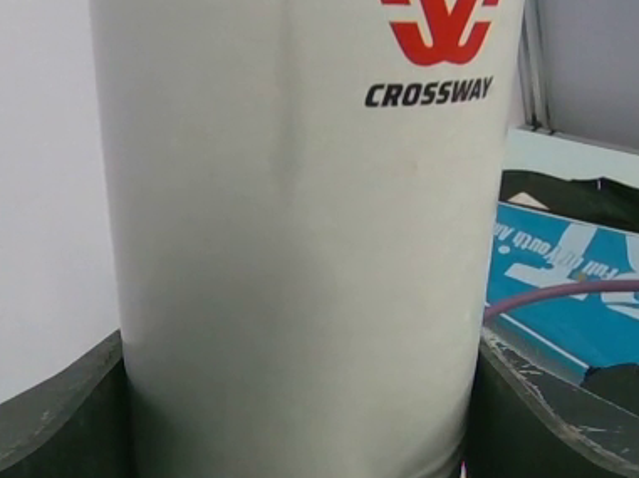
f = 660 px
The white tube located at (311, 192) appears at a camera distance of 0.09m.
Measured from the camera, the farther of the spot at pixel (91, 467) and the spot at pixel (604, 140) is the spot at pixel (604, 140).
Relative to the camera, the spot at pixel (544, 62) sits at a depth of 0.94m.
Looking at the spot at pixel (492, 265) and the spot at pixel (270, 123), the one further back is the spot at pixel (492, 265).
